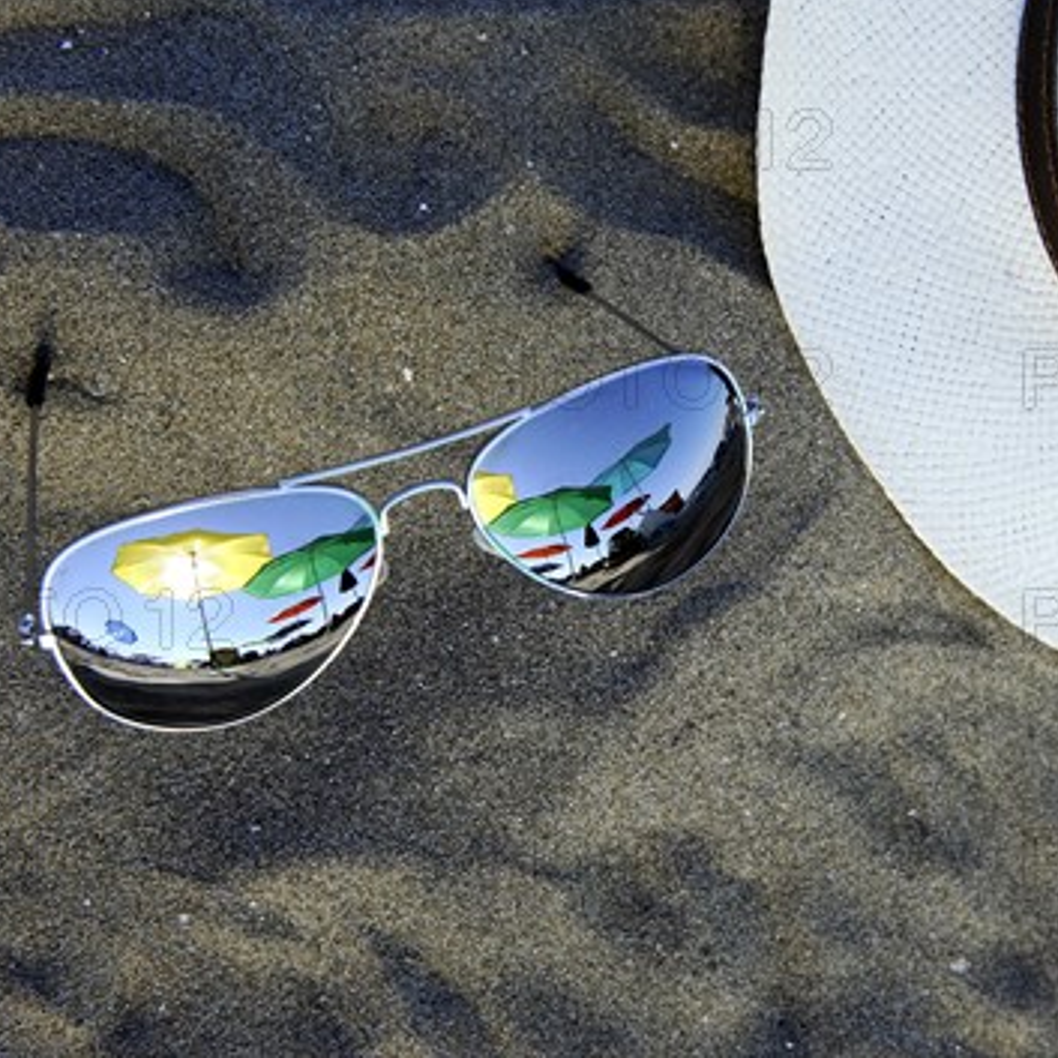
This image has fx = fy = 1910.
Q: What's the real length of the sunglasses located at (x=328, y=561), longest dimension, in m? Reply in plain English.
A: The estimated length of the sunglasses located at (x=328, y=561) is 0.137 m.
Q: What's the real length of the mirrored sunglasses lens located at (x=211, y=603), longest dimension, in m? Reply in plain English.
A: The estimated length of the mirrored sunglasses lens located at (x=211, y=603) is 0.060 m.
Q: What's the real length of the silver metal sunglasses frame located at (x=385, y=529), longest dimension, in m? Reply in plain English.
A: The estimated length of the silver metal sunglasses frame located at (x=385, y=529) is 0.135 m.
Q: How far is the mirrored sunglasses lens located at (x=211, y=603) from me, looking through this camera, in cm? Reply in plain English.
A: The mirrored sunglasses lens located at (x=211, y=603) lies at roughly 34.1 cm from the camera.
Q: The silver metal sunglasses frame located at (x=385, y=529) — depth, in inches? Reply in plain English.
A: Relative to the camera, the silver metal sunglasses frame located at (x=385, y=529) sits at a depth of 13.9 in.
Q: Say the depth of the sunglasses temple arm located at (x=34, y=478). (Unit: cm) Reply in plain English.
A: The range from the camera to the sunglasses temple arm located at (x=34, y=478) is 34.2 cm.
